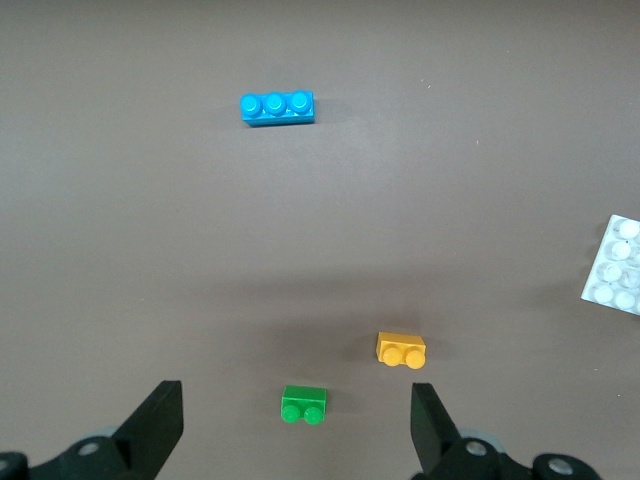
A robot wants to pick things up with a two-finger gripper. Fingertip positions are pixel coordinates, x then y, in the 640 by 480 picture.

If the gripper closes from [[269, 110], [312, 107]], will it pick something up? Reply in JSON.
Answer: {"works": false, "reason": "finger_hits_object"}

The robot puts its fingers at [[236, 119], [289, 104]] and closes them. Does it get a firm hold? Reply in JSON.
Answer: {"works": false, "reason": "finger_hits_object"}

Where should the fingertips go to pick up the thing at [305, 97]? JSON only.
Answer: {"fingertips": [[278, 89], [280, 129]]}

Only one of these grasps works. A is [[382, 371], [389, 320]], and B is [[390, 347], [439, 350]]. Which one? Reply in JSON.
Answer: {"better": "A", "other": "finger_hits_object"}

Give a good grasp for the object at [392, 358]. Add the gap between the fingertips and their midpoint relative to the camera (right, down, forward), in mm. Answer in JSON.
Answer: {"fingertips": [[391, 370], [406, 324]], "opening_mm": 73, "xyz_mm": [108, 147, 553]}

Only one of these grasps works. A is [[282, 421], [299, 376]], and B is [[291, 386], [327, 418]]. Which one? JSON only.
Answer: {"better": "A", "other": "slips"}

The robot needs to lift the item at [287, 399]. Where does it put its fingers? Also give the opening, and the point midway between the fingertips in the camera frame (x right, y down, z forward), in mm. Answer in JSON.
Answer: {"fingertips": [[294, 425], [301, 378]], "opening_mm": 76, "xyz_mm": [-37, 232, 569]}

